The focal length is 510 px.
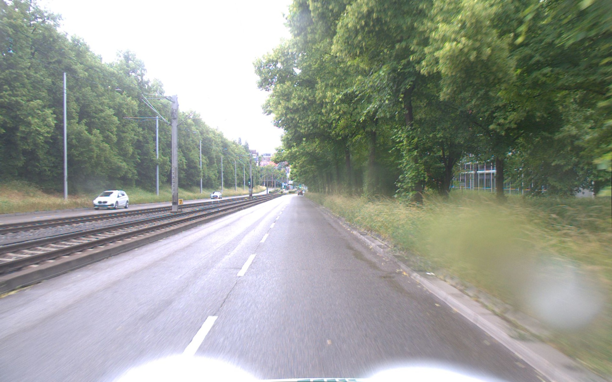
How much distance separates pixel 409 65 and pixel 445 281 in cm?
802

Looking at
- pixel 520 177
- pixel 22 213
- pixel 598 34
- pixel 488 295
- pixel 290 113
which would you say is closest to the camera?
pixel 598 34

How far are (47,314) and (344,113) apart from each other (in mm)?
18430

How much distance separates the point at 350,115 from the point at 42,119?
26743 millimetres

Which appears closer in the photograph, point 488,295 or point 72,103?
point 488,295

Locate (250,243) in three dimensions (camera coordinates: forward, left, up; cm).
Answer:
(1455, 171, -150)

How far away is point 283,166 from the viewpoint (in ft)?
175

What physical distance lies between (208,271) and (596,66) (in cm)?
1118

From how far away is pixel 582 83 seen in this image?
16.6 metres

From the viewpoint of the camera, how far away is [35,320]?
603cm

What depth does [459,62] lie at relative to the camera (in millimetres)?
11414

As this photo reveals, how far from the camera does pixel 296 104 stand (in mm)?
23886

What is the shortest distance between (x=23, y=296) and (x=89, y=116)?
48.7 meters

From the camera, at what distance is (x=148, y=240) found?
14266 millimetres

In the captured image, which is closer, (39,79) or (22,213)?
(22,213)

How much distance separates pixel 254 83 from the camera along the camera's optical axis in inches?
1032

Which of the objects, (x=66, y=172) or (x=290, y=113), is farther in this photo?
(x=66, y=172)

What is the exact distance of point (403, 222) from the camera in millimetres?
12642

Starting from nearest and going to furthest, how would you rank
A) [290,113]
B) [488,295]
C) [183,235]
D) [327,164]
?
1. [488,295]
2. [183,235]
3. [290,113]
4. [327,164]

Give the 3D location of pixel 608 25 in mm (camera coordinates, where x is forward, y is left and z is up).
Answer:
(4952, -2867, 1487)

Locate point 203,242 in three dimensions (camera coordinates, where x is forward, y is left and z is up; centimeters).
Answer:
(1494, 313, -151)

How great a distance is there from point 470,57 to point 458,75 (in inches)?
48.5

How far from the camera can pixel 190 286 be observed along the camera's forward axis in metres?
8.21
